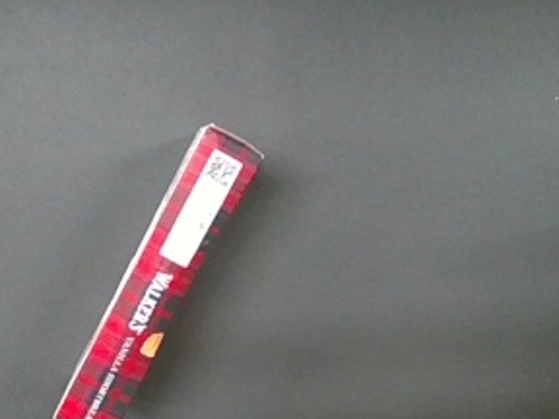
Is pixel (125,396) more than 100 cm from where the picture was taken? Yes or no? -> No
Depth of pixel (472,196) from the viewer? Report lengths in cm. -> 57.6 cm
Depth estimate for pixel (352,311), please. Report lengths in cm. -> 56.8 cm
